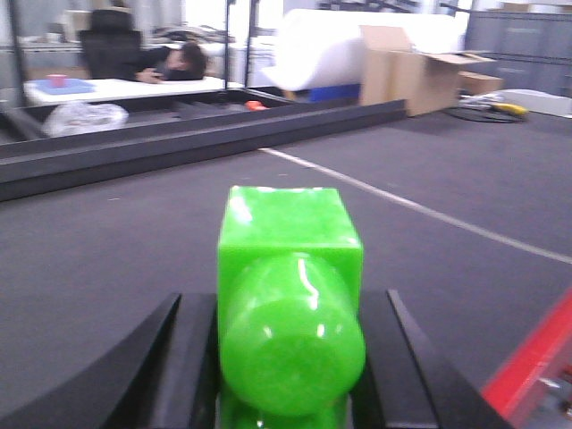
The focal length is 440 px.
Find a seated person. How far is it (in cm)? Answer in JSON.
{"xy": [183, 62], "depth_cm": 262.7}
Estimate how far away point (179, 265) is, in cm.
67.9
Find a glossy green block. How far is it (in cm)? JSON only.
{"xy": [290, 269], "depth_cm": 9.5}
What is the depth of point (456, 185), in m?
1.068
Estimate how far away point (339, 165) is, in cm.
116.1
